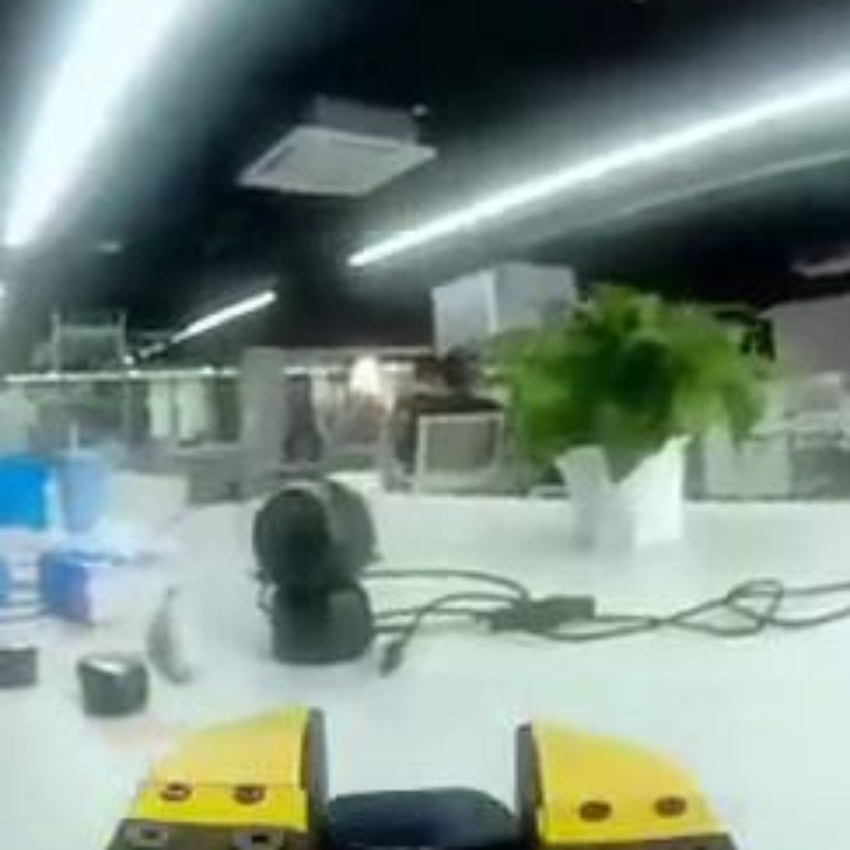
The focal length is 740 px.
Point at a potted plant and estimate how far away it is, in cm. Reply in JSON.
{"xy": [634, 376], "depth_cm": 77.8}
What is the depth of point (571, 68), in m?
3.377
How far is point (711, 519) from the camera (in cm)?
91.2
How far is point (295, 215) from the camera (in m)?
4.925
